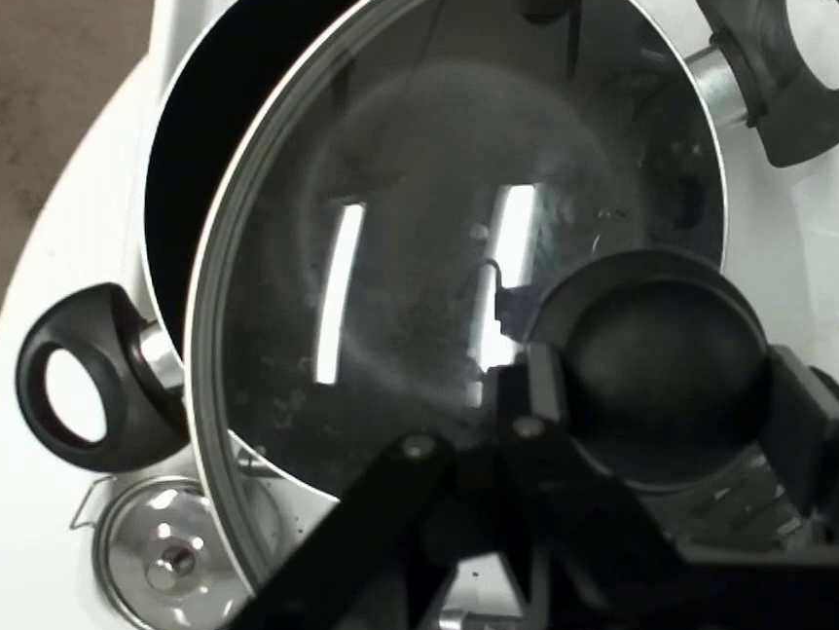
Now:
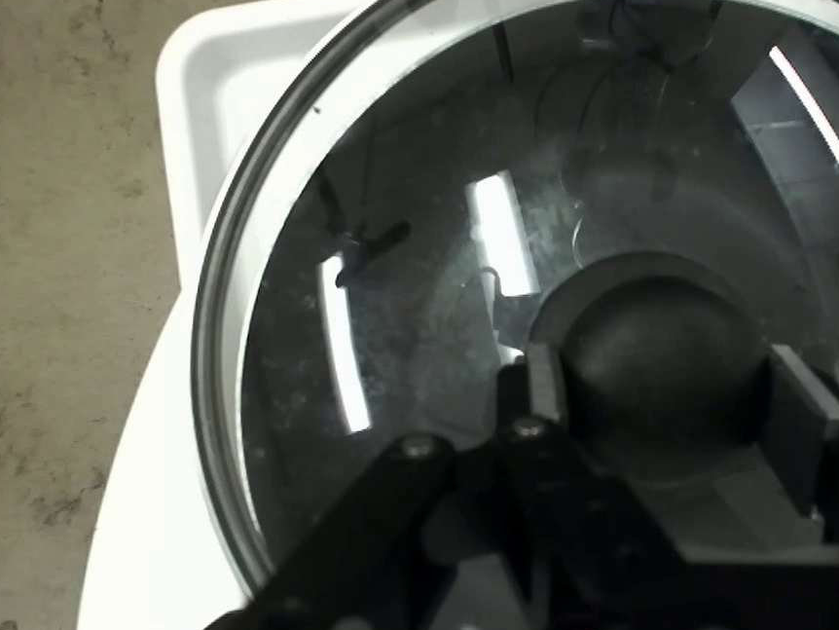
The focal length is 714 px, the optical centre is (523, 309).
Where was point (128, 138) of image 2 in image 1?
out of view
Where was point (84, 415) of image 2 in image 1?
[81, 130]
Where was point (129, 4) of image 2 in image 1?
out of view
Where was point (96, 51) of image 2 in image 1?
out of view
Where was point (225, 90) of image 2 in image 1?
out of view
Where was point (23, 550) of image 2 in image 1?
[0, 230]
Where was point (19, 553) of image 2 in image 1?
out of view
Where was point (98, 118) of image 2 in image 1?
out of view
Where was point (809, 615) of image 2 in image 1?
on the gripper
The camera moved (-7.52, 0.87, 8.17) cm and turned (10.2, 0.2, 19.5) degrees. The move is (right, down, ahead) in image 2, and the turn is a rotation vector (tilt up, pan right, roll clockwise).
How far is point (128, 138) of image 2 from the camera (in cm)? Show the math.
In image 1: out of view, so can't triangulate
Depth ≈ 108.9 cm
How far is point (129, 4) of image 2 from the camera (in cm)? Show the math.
In image 1: out of view, so can't triangulate
Depth ≈ 111.2 cm
